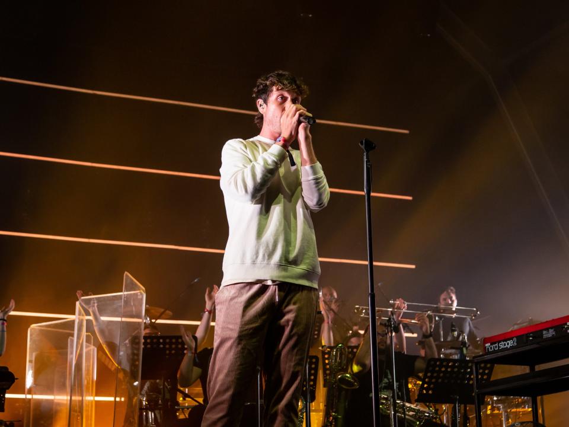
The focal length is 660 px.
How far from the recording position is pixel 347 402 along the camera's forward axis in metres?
5.71

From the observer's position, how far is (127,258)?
21.5 feet

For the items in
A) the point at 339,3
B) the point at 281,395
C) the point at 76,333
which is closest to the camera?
the point at 281,395

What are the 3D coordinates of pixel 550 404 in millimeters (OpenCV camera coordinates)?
(2467, 1770, 6129)

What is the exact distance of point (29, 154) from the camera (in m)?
6.46

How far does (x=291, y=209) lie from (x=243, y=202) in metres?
0.17

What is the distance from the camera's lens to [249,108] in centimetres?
719

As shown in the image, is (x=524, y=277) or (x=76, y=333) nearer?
(x=76, y=333)

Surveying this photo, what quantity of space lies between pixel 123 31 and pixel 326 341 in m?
3.62

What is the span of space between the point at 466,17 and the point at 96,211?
4.16 metres

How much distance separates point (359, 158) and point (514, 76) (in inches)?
71.8

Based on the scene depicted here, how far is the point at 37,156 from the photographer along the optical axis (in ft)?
21.3

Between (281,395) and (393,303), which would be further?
(393,303)

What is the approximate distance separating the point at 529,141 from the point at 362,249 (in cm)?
207

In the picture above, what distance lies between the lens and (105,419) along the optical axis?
6.31 metres

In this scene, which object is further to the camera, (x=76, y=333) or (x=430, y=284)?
(x=430, y=284)

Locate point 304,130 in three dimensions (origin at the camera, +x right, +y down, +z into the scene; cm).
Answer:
(7, -29, 228)

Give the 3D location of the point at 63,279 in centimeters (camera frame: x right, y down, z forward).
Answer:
(-214, 64, 641)

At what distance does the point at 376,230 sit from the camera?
7.45m

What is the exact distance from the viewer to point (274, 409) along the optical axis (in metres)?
2.06

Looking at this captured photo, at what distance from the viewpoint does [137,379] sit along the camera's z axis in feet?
14.8

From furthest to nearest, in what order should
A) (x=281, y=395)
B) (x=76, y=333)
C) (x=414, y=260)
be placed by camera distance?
(x=414, y=260) > (x=76, y=333) > (x=281, y=395)

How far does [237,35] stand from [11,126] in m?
2.38
